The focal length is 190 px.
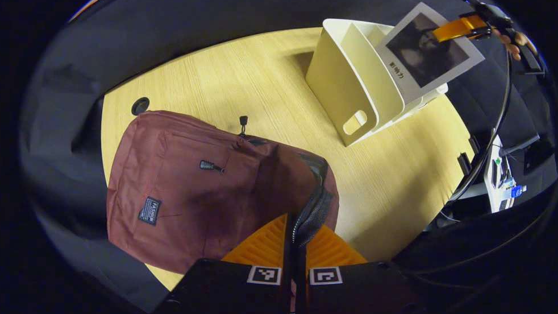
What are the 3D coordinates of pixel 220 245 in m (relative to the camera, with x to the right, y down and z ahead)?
(-0.090, 0.152, 0.235)

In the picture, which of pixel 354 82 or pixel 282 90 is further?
pixel 282 90

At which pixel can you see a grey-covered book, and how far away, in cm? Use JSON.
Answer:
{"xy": [428, 52], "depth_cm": 19.2}

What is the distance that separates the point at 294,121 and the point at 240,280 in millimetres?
366

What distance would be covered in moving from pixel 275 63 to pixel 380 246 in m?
0.602

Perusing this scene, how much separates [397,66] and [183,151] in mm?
443

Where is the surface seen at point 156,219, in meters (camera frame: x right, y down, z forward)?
(-0.182, 0.107, 0.209)

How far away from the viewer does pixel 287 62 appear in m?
0.435

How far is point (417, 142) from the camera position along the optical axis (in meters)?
0.426

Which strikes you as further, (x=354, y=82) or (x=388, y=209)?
(x=388, y=209)

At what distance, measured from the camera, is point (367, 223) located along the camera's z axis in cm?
35.4

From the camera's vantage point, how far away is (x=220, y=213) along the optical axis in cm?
24.8

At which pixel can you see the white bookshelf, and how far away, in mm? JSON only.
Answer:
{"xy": [348, 81], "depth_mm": 286}

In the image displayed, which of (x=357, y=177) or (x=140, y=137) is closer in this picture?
(x=140, y=137)

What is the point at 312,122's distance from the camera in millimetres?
398

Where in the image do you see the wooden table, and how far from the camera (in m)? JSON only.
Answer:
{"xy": [246, 75], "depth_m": 0.409}

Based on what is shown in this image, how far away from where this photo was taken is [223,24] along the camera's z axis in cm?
32.6

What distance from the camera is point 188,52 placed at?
0.401 m

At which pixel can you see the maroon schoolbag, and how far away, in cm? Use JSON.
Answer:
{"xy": [184, 183], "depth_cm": 24.0}

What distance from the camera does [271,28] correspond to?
42.7 centimetres
